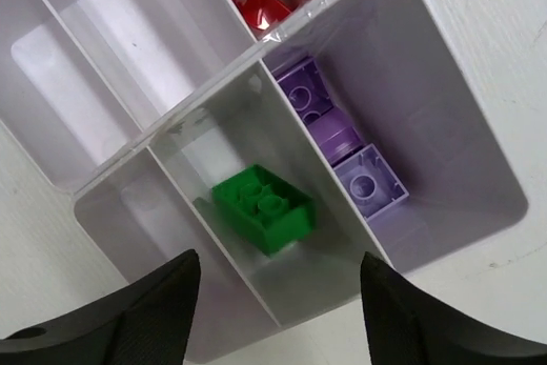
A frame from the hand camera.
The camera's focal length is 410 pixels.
How far past the fingertips, in the pointing direction, is the small green square brick? Report lengths in cm. Answer: 5.7 centimeters
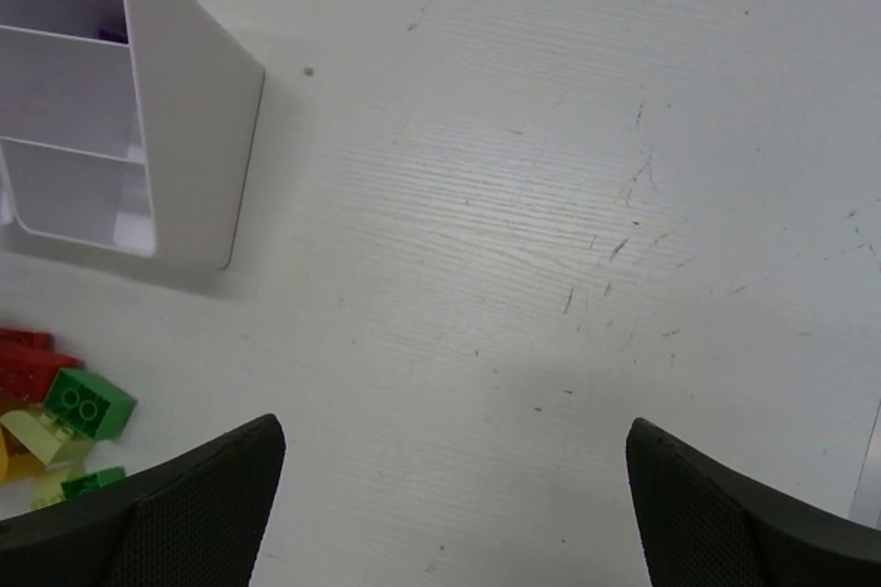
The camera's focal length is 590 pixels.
How far past the fingertips, in the pointing direction, is the red lego seen at (x=27, y=371)? Report lengths in cm. Answer: 15.9 centimeters
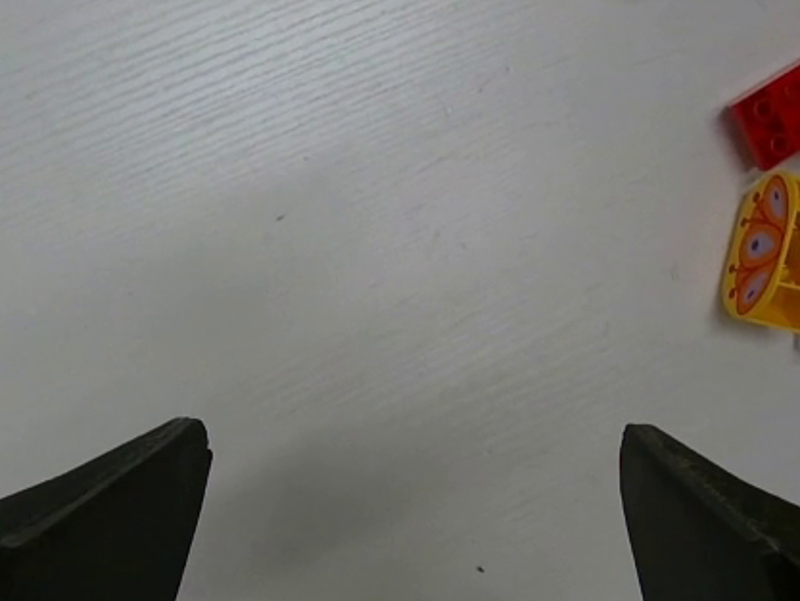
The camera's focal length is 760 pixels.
How far past the fingertips, in the pointing direction, is the yellow-orange lego seen at (x=799, y=229)? Report lengths in cm. Answer: 15.4 centimeters
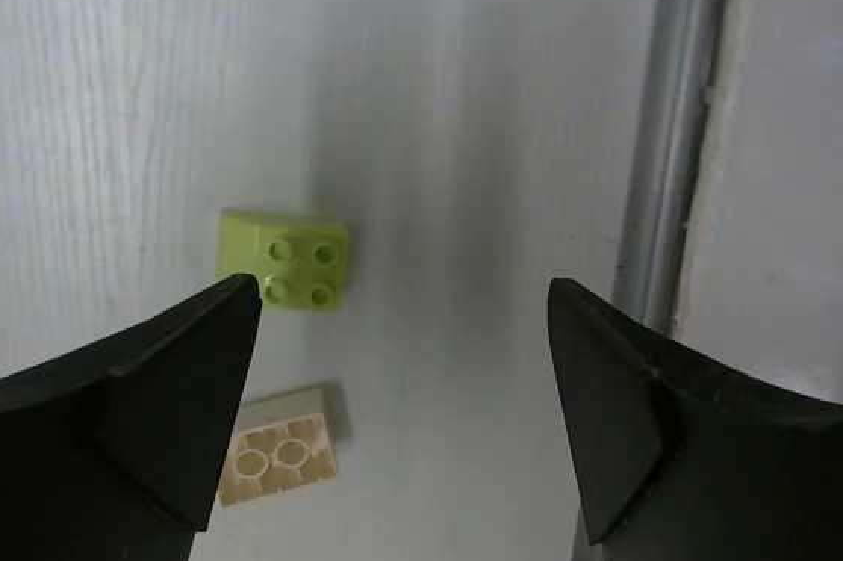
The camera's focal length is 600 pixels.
How far past the fingertips, in the pointing direction, is the lego seen at (x=297, y=256)? Report lengths in cm. Answer: 4.5 centimeters
